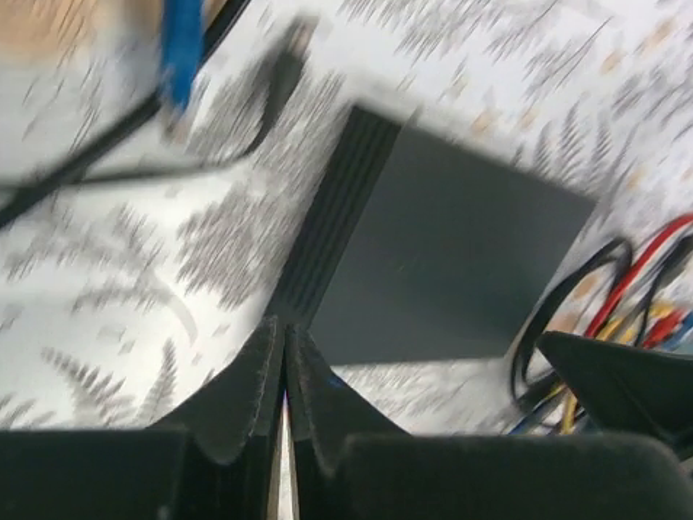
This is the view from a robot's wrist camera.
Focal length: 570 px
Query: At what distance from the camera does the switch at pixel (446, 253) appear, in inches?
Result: 9.3 in.
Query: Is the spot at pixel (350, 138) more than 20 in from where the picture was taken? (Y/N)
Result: N.
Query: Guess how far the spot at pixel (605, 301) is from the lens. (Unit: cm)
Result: Maybe 44.0 cm.
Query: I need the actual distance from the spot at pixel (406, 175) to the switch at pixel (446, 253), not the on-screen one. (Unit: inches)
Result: The distance is about 2.1 in.
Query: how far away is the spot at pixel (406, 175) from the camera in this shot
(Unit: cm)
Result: Approximately 19.7 cm.
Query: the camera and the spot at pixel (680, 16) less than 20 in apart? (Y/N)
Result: Y.
